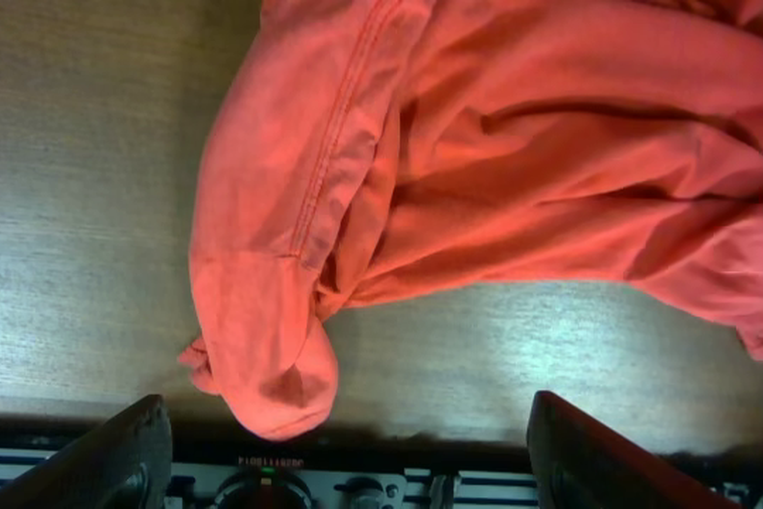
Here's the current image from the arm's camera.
The shirt @ <276, 359>: how far in front of the fingers, along the direction the hand points? Answer: 14.2cm
Looking at the gripper, is the shirt @ <276, 359> off to its left or its right? Answer: left
